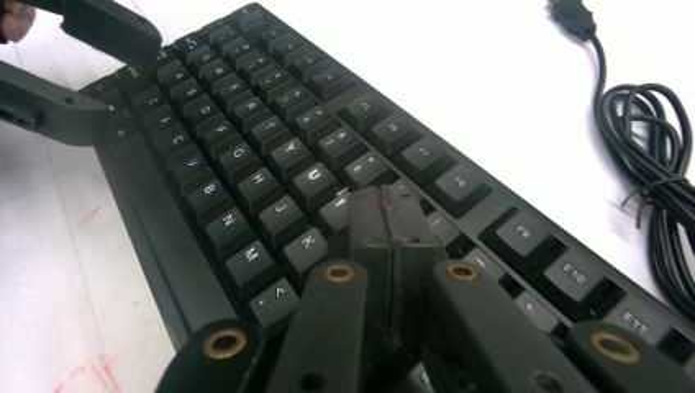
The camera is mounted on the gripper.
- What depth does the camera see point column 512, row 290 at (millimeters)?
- 111mm.
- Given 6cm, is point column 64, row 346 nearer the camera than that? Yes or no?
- no
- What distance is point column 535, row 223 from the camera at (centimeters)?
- Around 12.1cm.
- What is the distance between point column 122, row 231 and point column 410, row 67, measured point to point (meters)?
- Estimated: 0.174m.
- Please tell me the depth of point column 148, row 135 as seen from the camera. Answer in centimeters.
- Around 17.6cm.
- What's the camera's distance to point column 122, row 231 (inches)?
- The depth is 6.5in.
